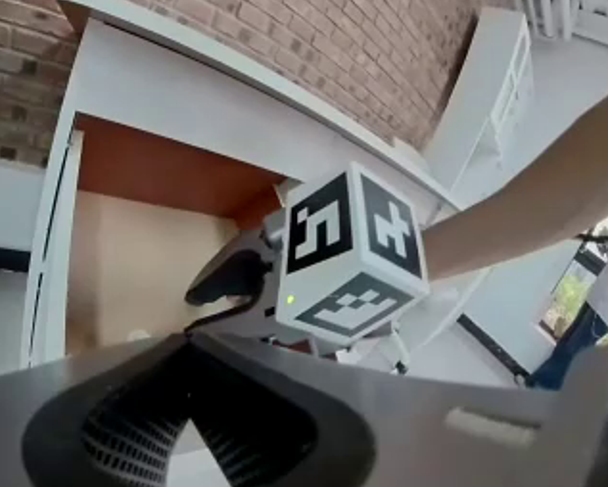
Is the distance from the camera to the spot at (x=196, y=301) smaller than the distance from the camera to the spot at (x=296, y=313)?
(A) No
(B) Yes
A
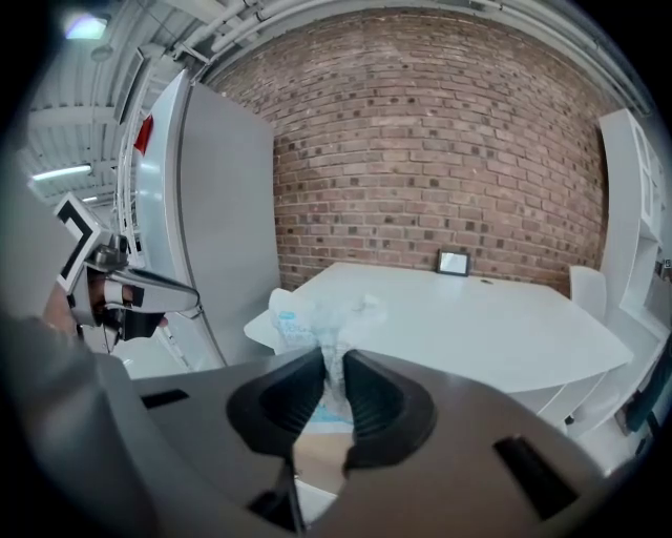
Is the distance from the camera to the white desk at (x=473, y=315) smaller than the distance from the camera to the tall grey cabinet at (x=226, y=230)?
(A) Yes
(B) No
A
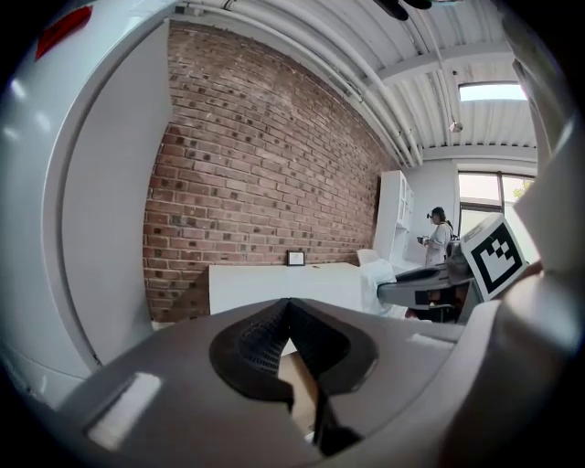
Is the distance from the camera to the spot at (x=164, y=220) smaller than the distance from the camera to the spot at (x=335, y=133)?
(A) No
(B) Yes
B
